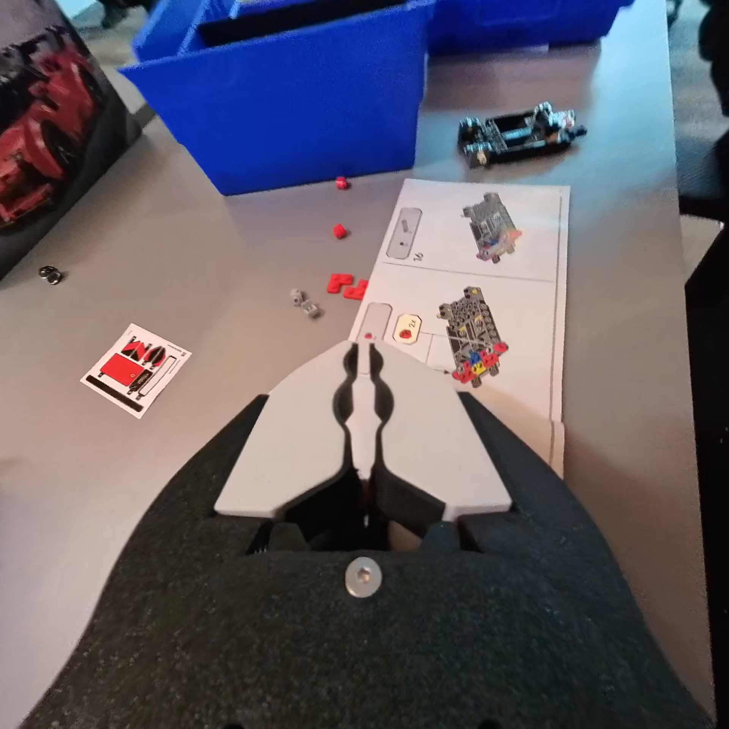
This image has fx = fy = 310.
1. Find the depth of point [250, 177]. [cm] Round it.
It's about 28cm away.
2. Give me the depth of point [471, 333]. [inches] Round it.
Roughly 8in.
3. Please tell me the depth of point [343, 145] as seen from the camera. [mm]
Roughly 252mm from the viewpoint.
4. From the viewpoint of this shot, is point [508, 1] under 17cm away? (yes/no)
No.
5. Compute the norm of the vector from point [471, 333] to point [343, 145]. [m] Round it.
Around 0.19m, point to point.
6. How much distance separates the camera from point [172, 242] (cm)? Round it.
About 28cm.
